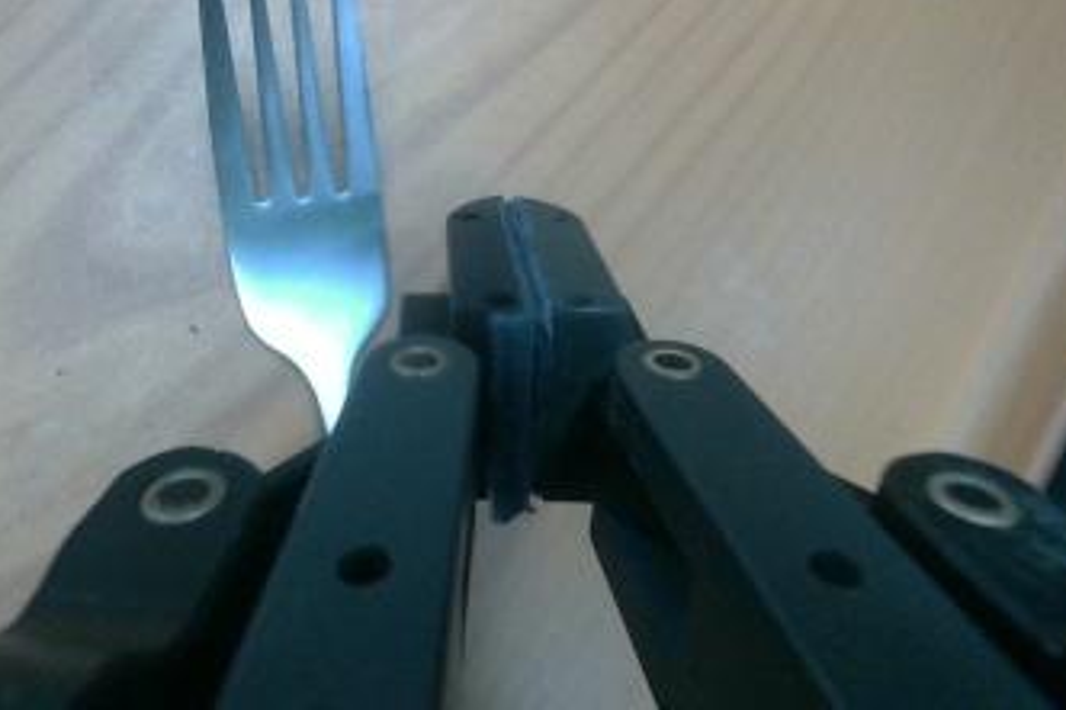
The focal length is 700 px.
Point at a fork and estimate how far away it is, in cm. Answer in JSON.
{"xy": [306, 236], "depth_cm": 10.8}
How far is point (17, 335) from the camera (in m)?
0.098
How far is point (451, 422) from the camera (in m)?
0.066
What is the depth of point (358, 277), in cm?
10.9
